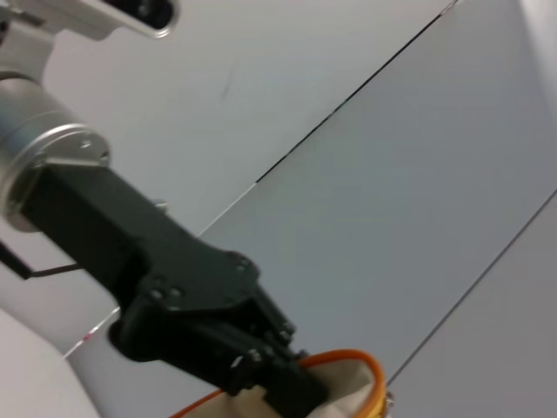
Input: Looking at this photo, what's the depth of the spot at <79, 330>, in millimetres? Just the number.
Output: 817
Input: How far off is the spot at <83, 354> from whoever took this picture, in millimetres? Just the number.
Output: 820
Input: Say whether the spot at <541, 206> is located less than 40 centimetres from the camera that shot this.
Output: no
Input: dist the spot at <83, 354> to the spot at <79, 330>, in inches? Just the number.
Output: 1.5
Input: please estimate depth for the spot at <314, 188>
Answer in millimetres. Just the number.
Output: 875
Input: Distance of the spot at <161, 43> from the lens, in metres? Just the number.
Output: 0.705
